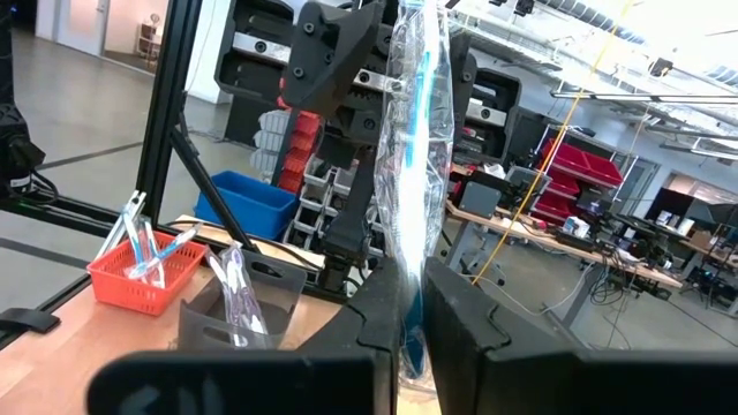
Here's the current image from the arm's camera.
I want to know how far point (471, 202) is from the camera. (in m) Number only. 2.32
Guess how far point (19, 204) is from the lens. (in m) Number only. 0.64
distance from camera to point (720, 324)? (in m) Number only. 4.44
Which is the closer of the two, point (565, 277) or point (449, 258)? point (449, 258)
I'd like to know the distance between point (449, 258) and point (471, 202). (in m) Number only. 0.74
